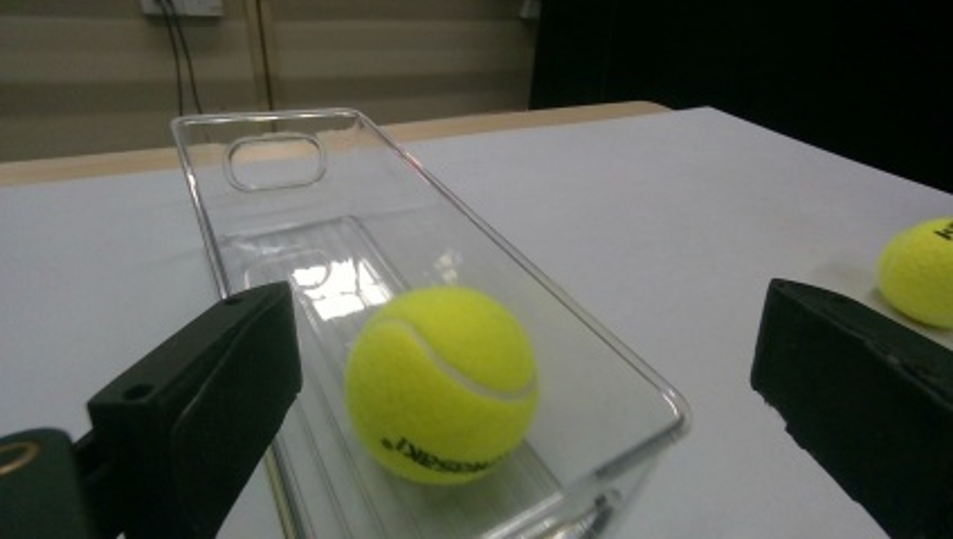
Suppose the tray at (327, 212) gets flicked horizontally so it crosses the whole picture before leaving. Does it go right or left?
Right.
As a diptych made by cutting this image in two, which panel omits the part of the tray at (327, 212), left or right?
Right.
